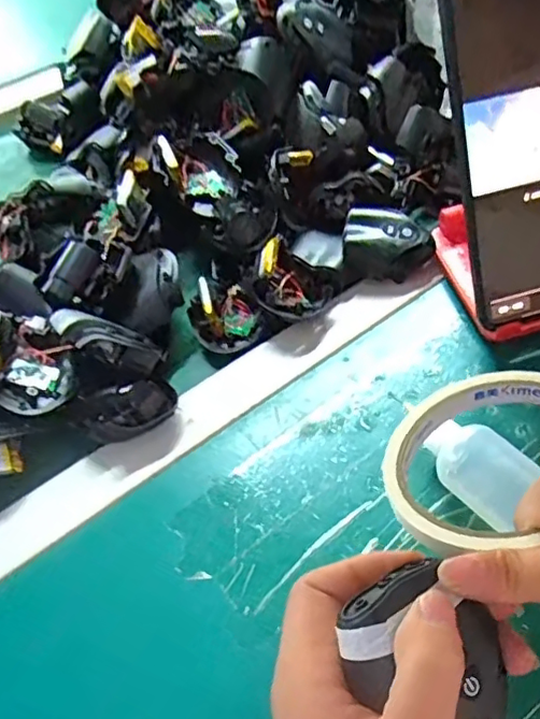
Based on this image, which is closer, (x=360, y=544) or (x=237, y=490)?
(x=360, y=544)

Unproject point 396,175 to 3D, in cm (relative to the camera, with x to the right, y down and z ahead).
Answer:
(9.7, -12.3, 47.4)

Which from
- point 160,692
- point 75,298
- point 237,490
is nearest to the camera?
point 160,692

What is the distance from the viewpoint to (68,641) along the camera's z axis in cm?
29.2

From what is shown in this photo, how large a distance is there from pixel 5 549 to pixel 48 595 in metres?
0.041

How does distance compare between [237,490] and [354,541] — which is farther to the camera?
[237,490]

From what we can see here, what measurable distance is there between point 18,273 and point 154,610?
0.238m

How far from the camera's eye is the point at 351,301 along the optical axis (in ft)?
1.395

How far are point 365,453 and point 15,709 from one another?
20.7cm

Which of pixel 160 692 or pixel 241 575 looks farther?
pixel 241 575

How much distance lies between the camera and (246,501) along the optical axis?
1.074 feet

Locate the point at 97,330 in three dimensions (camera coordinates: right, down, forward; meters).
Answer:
(-0.086, -0.007, 0.370)

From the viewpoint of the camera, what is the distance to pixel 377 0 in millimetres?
582

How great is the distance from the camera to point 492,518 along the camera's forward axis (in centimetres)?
27.5

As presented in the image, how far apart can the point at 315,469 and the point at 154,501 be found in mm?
88

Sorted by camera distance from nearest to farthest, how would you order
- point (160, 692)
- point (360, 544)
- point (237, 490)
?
point (160, 692) < point (360, 544) < point (237, 490)

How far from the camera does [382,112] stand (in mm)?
519

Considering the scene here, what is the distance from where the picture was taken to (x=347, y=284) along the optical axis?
42.7cm

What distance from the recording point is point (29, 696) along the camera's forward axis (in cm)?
27.5

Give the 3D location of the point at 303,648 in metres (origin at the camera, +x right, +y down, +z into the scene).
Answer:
(0.010, 0.092, 0.179)

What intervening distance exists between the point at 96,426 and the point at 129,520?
5.8 centimetres

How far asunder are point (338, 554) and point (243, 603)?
52 millimetres

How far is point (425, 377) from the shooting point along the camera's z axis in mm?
365
